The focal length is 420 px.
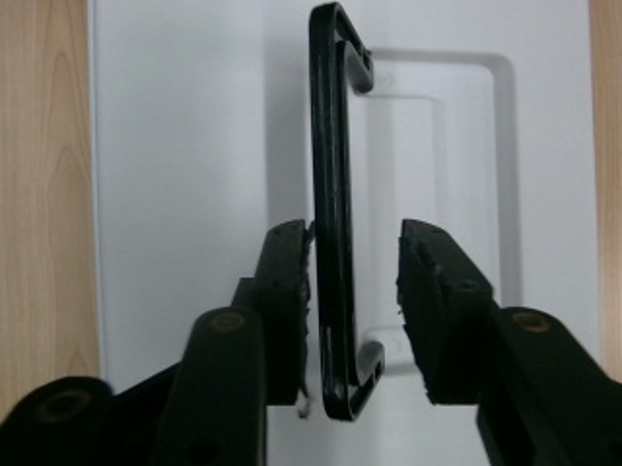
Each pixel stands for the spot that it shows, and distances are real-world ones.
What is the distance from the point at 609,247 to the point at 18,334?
411 millimetres

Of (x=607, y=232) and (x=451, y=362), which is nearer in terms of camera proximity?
(x=451, y=362)

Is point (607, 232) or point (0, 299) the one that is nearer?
point (0, 299)

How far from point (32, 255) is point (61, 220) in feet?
0.090

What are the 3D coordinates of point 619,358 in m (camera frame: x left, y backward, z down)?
(-0.235, -0.314, 0.095)

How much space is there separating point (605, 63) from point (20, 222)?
423mm

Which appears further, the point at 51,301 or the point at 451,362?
the point at 51,301

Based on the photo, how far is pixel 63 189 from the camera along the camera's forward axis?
0.263m

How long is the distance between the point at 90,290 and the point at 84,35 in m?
0.159

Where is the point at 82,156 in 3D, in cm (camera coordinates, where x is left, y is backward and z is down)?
(14.2, -26.5, -4.8)

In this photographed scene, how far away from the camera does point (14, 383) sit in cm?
26.0

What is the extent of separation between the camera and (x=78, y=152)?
265 mm

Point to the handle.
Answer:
(337, 195)

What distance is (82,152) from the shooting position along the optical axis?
265 mm

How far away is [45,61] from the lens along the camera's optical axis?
0.860 feet

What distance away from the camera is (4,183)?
259 mm

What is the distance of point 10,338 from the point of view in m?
0.260

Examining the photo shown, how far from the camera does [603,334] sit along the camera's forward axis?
1.026ft
